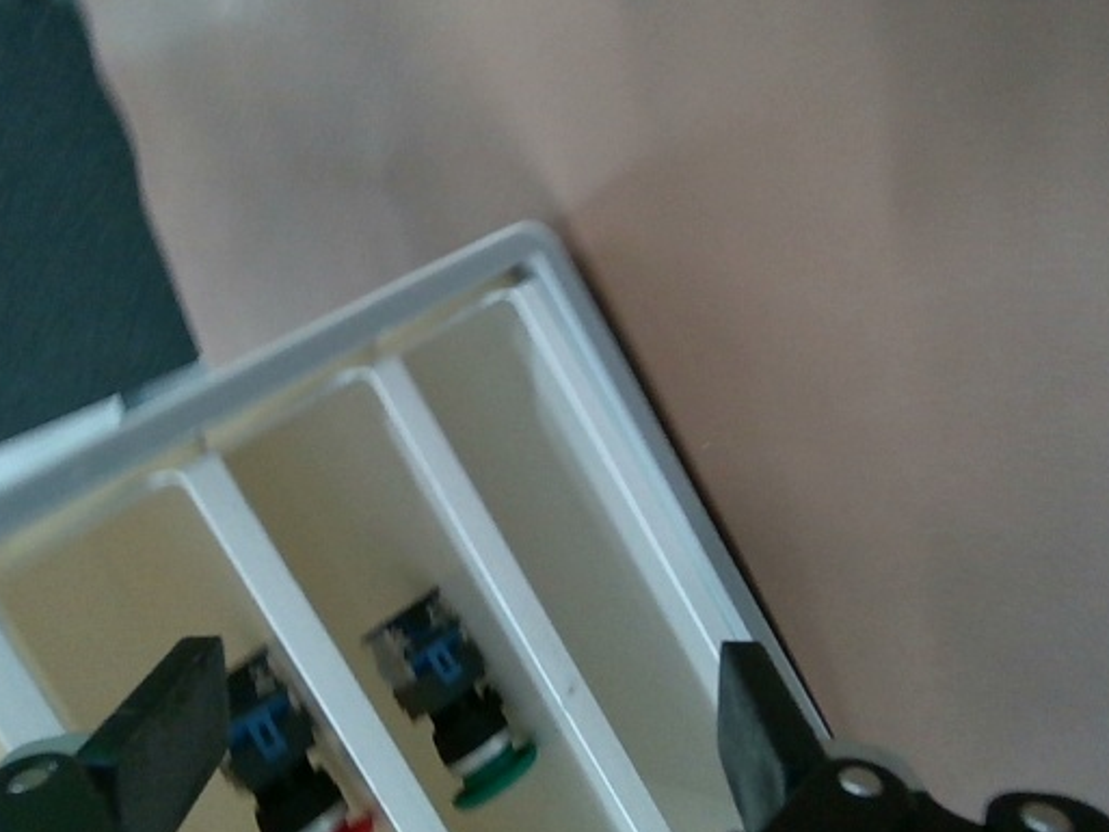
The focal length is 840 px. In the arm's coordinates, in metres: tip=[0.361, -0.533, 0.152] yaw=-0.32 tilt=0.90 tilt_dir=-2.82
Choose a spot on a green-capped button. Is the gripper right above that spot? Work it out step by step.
Green-capped button: at (476, 750)
Where the gripper would land: (855, 366)
Error right in the picture ≈ -0.068 m
Error up in the picture ≈ -0.156 m
Picture right, in the arm's axes = (cos(yaw), sin(yaw)) = (cos(-0.32), sin(-0.32)) = (0.949, -0.315)
Picture up, in the arm's axes = (-sin(yaw), cos(yaw)) = (0.315, 0.949)
Move = error right × picture right + error up × picture up = -0.068 × (0.949, -0.315) + (-0.156) × (0.315, 0.949) = (-0.114, -0.127) m
Target = tip + move = (0.361, -0.533) + (-0.114, -0.127) = (0.247, -0.660) m
Length of the move = √((-0.114)² + (-0.127)²) = 0.171 m
Lined up (within 0.02 m)? 0.171 ≥ 0.02, so no
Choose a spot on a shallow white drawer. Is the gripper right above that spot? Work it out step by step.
Shallow white drawer: at (346, 351)
Where the gripper would land: (855, 366)
Error right in the picture ≈ -0.118 m
Error up in the picture ≈ 0.004 m
Picture right, in the arm's axes = (cos(yaw), sin(yaw)) = (cos(-0.32), sin(-0.32)) = (0.949, -0.315)
Picture up, in the arm's axes = (-sin(yaw), cos(yaw)) = (0.315, 0.949)
Move = error right × picture right + error up × picture up = -0.118 × (0.949, -0.315) + 0.004 × (0.315, 0.949) = (-0.111, 0.041) m
Target = tip + move = (0.361, -0.533) + (-0.111, 0.041) = (0.250, -0.492) m
Length of the move = √((-0.111)² + 0.041²) = 0.118 m
Lined up (within 0.02 m)? 0.118 ≥ 0.02, so no
